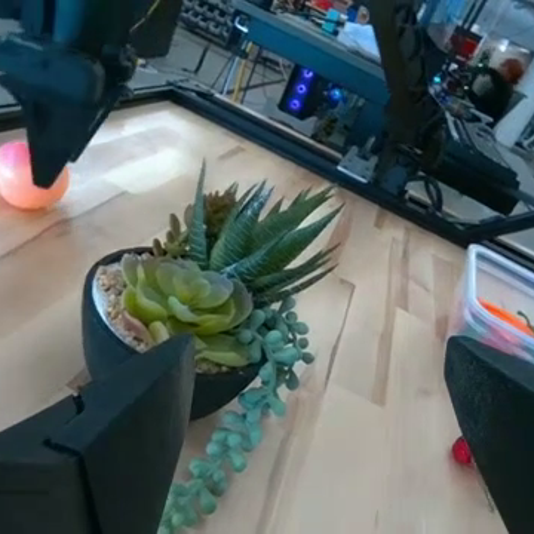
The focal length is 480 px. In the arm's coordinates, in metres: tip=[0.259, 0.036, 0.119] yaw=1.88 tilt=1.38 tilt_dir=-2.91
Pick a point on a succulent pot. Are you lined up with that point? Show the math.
Succulent pot: pixel (107, 350)
Going straight down, the gripper lands: below the image
Offset right in the image ≈ -0.054 m
Offset up in the image ≈ 0.079 m
Image right, in the arm's axes = (cos(yaw), sin(yaw)) = (cos(1.88), sin(1.88)) = (-0.304, 0.953)
Image up, in the arm's axes = (-sin(yaw), cos(yaw)) = (-0.953, -0.304)
Move = offset right * image right + offset up * image up = -0.054 * (-0.304, 0.953) + 0.079 * (-0.953, -0.304) = (-0.059, -0.075) m
Goal = tip + move = (0.259, 0.036) + (-0.059, -0.075) = (0.200, -0.039) m
Length of the move = sqrt((-0.059)^2 + (-0.075)^2) = 0.095 m
Lined up (within 0.02 m)? 0.095 >= 0.02, so no
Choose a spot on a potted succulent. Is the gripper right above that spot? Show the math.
Potted succulent: pixel (200, 284)
Going straight down, the gripper lands: below the image
Offset right in the image ≈ -0.025 m
Offset up in the image ≈ 0.106 m
Image right, in the arm's axes = (cos(yaw), sin(yaw)) = (cos(1.88), sin(1.88)) = (-0.304, 0.953)
Image up, in the arm's axes = (-sin(yaw), cos(yaw)) = (-0.953, -0.304)
Move = offset right * image right + offset up * image up = -0.025 * (-0.304, 0.953) + 0.106 * (-0.953, -0.304) = (-0.093, -0.056) m
Goal = tip + move = (0.259, 0.036) + (-0.093, -0.056) = (0.166, -0.020) m
Length of the move = sqrt((-0.093)^2 + (-0.056)^2) = 0.109 m
Lined up (within 0.02 m)? 0.109 >= 0.02, so no
